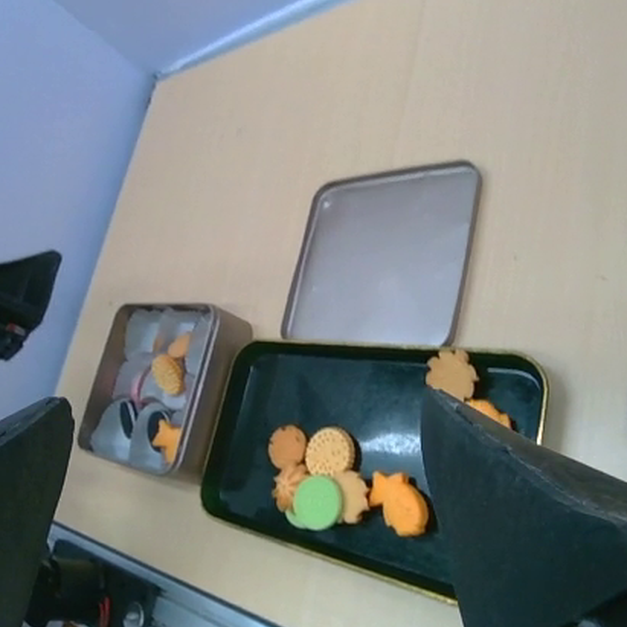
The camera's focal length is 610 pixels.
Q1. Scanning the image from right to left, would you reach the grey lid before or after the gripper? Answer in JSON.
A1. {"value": "before"}

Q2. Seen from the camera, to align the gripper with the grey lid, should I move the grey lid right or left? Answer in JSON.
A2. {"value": "left"}

